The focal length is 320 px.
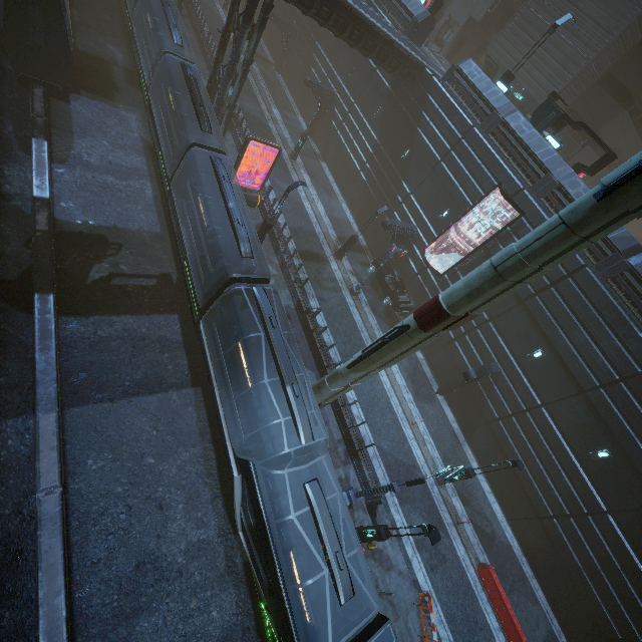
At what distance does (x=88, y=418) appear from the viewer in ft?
42.5

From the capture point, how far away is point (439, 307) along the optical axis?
9891 millimetres

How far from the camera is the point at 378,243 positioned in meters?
29.1

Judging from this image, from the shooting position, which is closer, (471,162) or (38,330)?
(38,330)

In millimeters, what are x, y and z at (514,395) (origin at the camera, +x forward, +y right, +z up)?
(20641, 12417, -4805)

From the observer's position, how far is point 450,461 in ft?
70.1

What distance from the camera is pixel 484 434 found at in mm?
22438

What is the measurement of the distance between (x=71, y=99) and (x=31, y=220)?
11.2 meters

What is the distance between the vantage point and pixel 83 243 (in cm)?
1656

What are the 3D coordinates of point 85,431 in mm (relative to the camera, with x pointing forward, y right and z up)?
(12695, -9303, -4384)

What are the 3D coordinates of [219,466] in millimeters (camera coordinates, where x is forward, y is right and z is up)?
(14648, -4646, -6660)

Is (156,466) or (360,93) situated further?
(360,93)

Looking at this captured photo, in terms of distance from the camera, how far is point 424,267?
1000 inches

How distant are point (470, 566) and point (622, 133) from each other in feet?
124

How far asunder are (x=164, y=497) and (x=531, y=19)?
4510 centimetres

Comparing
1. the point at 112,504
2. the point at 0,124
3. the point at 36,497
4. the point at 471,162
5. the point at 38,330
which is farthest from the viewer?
the point at 471,162

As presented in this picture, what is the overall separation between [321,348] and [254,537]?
10.1 metres

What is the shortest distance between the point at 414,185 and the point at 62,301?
80.8 feet

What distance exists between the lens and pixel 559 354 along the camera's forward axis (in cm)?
1873

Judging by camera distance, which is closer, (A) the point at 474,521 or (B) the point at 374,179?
(A) the point at 474,521

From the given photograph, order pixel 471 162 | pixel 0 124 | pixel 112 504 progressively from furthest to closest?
pixel 471 162
pixel 0 124
pixel 112 504

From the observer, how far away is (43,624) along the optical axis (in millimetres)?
9336

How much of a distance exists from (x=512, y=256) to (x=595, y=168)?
18093 mm
